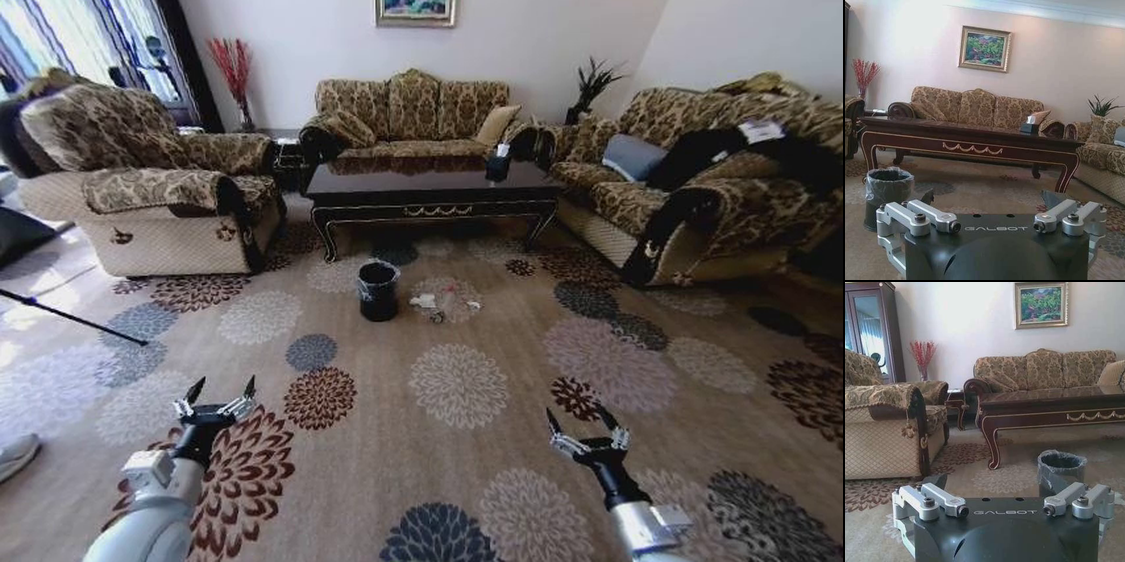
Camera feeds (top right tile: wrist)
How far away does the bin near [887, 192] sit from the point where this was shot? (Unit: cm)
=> roughly 106.5 centimeters
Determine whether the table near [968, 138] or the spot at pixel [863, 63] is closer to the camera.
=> the table near [968, 138]
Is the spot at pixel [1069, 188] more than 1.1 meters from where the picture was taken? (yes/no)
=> yes
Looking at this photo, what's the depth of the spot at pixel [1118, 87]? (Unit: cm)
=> roughly 388.9 centimeters
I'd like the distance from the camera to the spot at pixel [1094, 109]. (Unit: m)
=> roughly 3.699 meters
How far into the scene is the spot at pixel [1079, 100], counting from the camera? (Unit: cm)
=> roughly 386.0 centimeters
